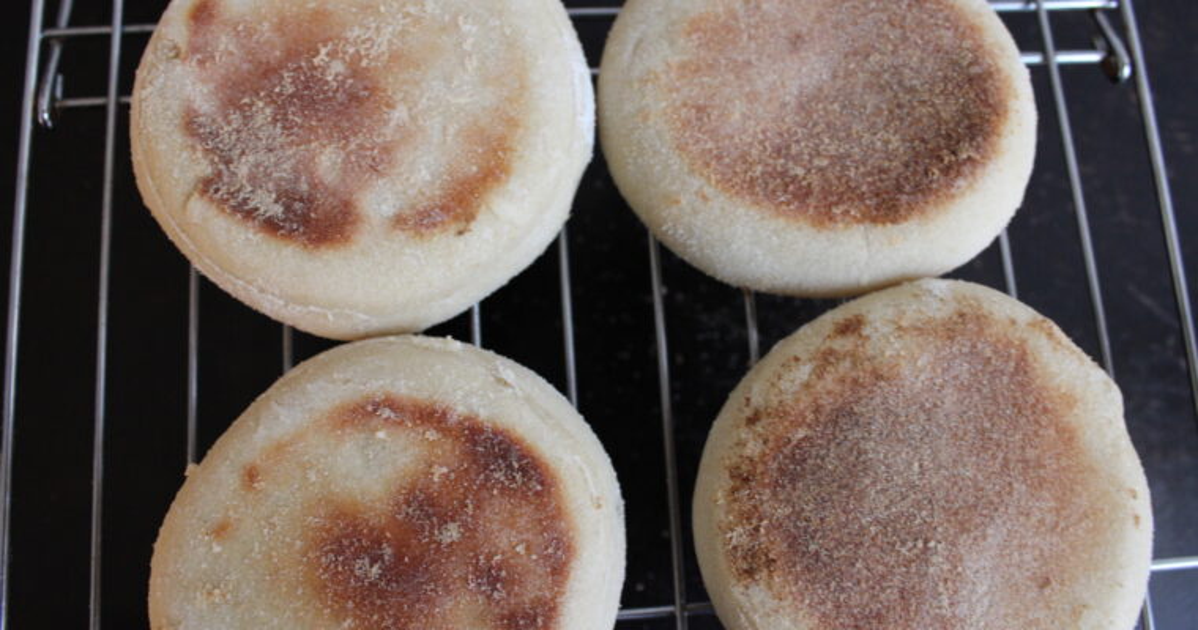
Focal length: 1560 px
How far off is the metal loop on rack at pixel [1112, 49] from whoever took this picture? Round it. 34 cm
